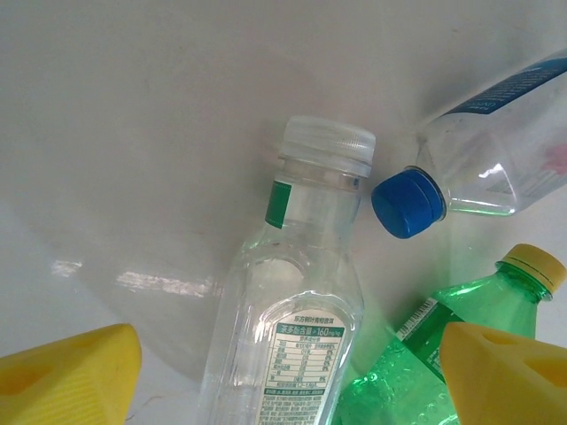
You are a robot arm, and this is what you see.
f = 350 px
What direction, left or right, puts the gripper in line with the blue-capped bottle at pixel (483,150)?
right
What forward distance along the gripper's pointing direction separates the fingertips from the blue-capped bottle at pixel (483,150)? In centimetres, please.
8.4
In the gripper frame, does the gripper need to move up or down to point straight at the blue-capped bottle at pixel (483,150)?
up
